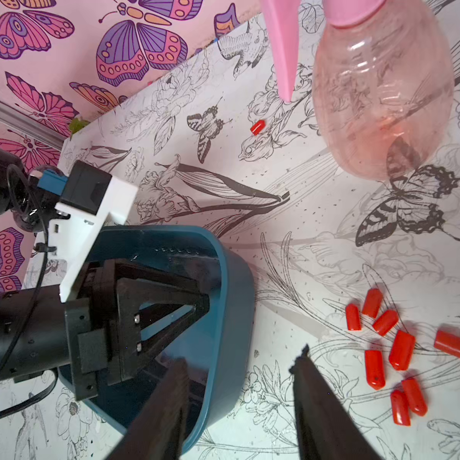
Say the move that gets the fingers lined up with the pink spray bottle. Give it in cm. Answer: 7.8 centimetres right / 8.2 centimetres up
Depth estimate for the pink spray bottle, please. Give it in cm. Answer: 14.7 centimetres
